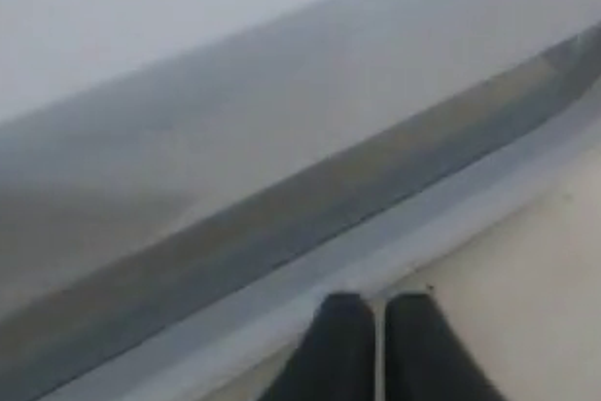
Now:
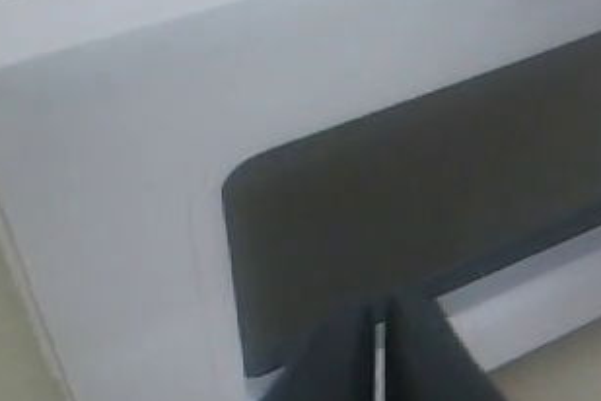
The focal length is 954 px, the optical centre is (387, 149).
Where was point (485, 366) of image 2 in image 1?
[263, 359]
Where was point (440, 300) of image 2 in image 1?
[209, 332]
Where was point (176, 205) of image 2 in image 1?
out of view
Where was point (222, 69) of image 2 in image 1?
out of view
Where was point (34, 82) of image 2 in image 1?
out of view
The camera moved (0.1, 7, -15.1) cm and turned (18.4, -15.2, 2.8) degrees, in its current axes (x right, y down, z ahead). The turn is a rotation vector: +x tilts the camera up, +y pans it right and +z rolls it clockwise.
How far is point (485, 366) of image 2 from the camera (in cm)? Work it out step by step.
In image 1: (263, 359)
Lens distortion: small
Corrected for the turn = (263, 359) rotated by (-18.4, 15.2, -2.8) degrees = (541, 721)
Shift in y = 721 - 366 = 355 px
Pixels from centre = 721 - 149 = 572 px
Depth = (focal length · move down - pixels from centre · move ahead) / shift = (954 · 7 - 572 · (-15.1)) / 355 = (6678 - (-8637.2)) / 355 = 15315.2 / 355 = 43.1 cm
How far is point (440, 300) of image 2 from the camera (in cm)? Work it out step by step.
In image 1: (209, 332)
Lens distortion: small
Corrected for the turn = (209, 332) rotated by (-18.4, 15.2, -2.8) degrees = (479, 683)
Shift in y = 683 - 300 = 383 px
Pixels from centre = 683 - 149 = 534 px
Depth = (focal length · move down - pixels from centre · move ahead) / shift = (954 · 7 - 534 · (-15.1)) / 383 = (6678 - (-8063.4)) / 383 = 14741.4 / 383 = 38.5 cm
